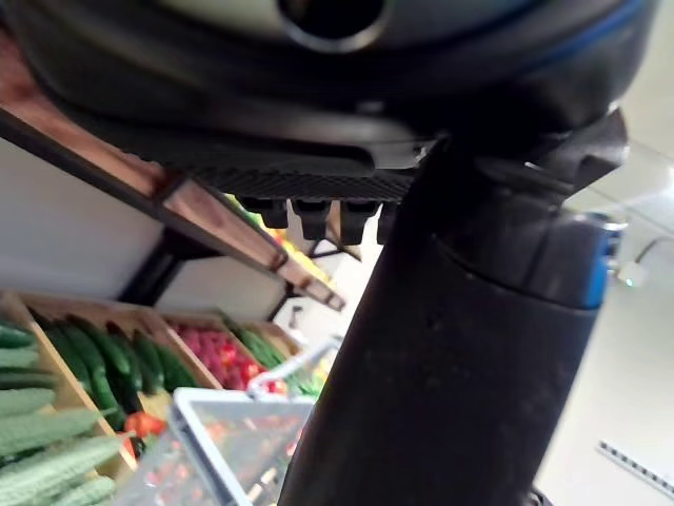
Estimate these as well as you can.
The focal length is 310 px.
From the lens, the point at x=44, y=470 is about 0.391 metres away.
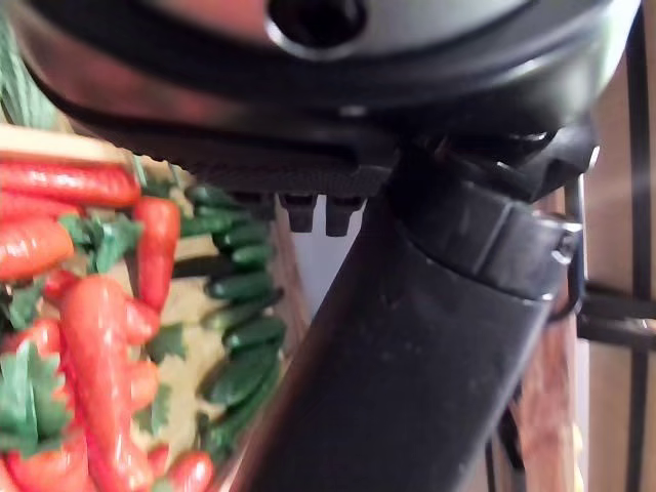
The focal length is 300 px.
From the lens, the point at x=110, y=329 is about 0.258 metres away.
